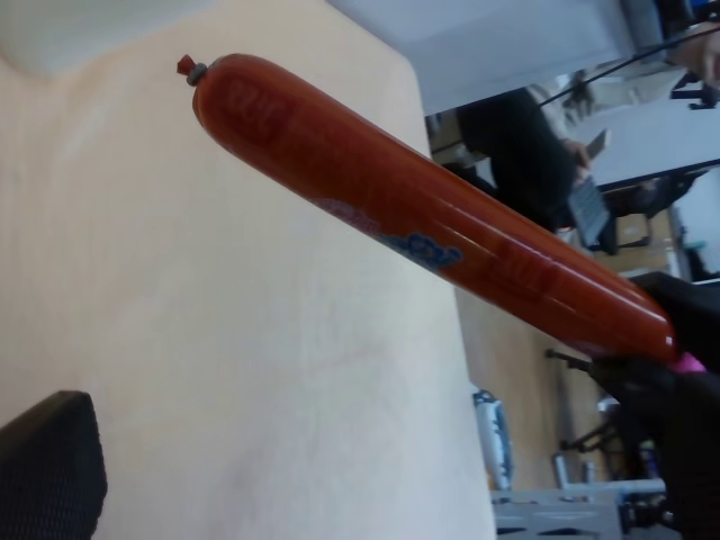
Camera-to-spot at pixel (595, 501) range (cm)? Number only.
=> 108.8
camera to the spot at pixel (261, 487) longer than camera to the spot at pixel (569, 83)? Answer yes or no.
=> No.
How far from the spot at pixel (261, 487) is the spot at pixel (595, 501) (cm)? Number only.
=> 80.8
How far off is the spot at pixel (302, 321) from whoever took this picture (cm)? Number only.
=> 51.4
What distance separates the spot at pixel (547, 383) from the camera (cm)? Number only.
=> 386.9
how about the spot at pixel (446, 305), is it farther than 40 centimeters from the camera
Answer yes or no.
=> Yes.
